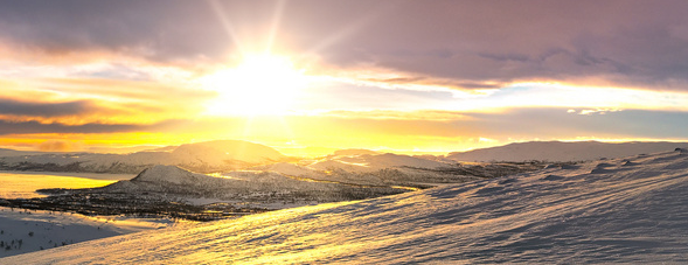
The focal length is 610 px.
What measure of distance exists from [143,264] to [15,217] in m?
20.9

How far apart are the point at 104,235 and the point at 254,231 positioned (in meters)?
15.0

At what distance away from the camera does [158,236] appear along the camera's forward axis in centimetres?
1752

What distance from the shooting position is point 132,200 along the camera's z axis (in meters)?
54.6

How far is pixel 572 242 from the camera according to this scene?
864cm

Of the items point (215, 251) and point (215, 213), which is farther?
point (215, 213)

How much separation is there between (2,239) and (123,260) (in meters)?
16.6

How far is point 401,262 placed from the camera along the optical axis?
943cm

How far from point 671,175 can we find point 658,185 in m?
1.65

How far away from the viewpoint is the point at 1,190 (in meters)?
72.3

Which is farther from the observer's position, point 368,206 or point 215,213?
point 215,213

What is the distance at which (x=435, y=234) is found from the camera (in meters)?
11.5

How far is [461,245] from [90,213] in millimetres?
31169

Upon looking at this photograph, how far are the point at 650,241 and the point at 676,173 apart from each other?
6.30m

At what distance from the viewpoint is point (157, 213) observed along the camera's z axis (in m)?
38.9

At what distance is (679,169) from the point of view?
13814 millimetres

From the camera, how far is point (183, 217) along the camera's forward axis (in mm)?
36445

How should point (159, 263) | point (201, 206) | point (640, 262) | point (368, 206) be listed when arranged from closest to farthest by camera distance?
1. point (640, 262)
2. point (159, 263)
3. point (368, 206)
4. point (201, 206)

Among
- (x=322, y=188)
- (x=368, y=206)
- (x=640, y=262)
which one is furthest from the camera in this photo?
(x=322, y=188)

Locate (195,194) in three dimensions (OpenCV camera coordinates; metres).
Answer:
(-15.17, 6.77, 68.21)

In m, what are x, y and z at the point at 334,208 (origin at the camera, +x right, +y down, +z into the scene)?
(-0.16, 2.32, 18.59)

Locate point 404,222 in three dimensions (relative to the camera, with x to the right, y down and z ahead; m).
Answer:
(1.48, 2.11, 14.05)

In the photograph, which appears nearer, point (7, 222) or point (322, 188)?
point (7, 222)
